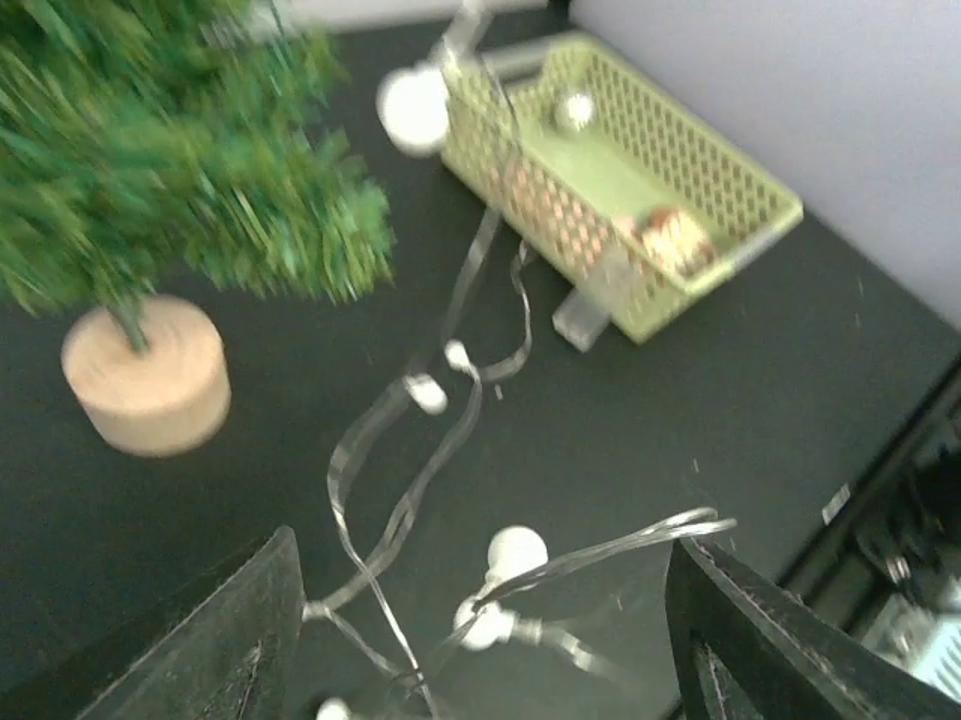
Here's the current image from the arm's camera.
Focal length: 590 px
In this photo, the way the white bulb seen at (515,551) must go, left or right, to reach the tree is left.
Vertical direction of the white bulb from the tree in the frame: down
the depth move for the tree to reach the white bulb, relative to the camera, is farther
